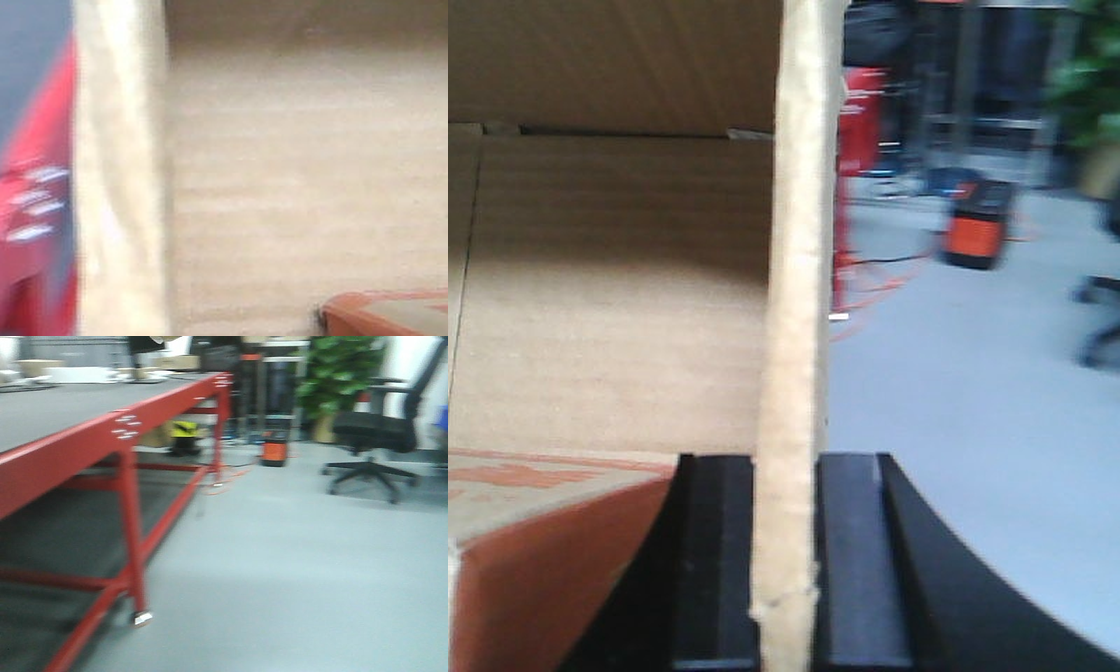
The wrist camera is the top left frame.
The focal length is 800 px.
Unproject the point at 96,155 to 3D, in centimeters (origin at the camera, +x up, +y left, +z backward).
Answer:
(0.1, 1.3, -8.3)

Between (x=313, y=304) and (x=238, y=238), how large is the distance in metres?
0.032

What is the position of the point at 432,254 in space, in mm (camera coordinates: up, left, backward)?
(-28, -67, -271)

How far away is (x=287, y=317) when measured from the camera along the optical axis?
0.264 metres

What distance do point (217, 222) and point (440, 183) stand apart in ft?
0.240

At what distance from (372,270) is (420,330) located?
5.9cm

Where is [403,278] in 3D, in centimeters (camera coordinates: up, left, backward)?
(-3.5, -5.6, -26.0)

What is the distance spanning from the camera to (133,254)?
0.082 m

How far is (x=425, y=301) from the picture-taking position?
23.0cm

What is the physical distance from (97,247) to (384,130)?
0.651 feet

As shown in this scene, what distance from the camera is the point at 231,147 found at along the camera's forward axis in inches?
10.50

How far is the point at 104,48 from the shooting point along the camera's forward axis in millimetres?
83

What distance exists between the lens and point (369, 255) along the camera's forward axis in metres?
0.267

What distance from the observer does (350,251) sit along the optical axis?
0.267 m

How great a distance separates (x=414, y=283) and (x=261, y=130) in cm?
6.8

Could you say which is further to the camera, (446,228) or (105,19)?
(446,228)

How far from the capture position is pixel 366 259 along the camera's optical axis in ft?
0.874

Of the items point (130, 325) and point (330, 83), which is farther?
point (330, 83)

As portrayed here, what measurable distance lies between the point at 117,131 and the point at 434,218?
20.7cm

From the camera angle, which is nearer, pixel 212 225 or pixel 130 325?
pixel 130 325

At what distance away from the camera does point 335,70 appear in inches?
10.42
